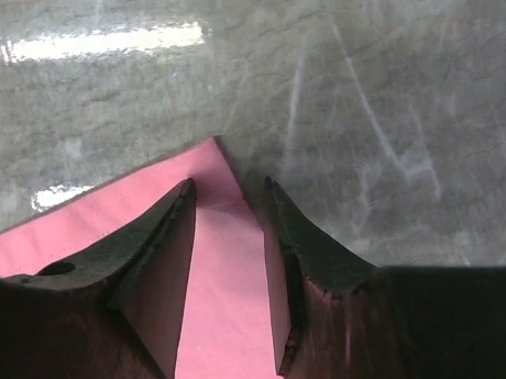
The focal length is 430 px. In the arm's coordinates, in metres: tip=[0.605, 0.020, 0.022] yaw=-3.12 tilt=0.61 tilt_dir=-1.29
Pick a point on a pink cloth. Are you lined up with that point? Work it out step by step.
Pink cloth: at (226, 352)
Where the gripper would land if lowered vertically: (229, 186)
Gap right in the picture ≈ -0.003 m
Gap up in the picture ≈ -0.074 m
Picture right, in the arm's axes = (cos(yaw), sin(yaw)) = (cos(-3.12), sin(-3.12)) = (-1.000, -0.022)
Picture up, in the arm's axes = (-sin(yaw), cos(yaw)) = (0.022, -1.000)
Move = gap right × picture right + gap up × picture up = -0.003 × (-1.000, -0.022) + (-0.074) × (0.022, -1.000) = (0.001, 0.074) m
Goal = tip + move = (0.605, 0.020) + (0.001, 0.074) = (0.606, 0.094) m
Distance to move = √(0.001² + 0.074²) = 0.074 m
Lined up (within 0.02 m)? 0.074 ≥ 0.02, so no
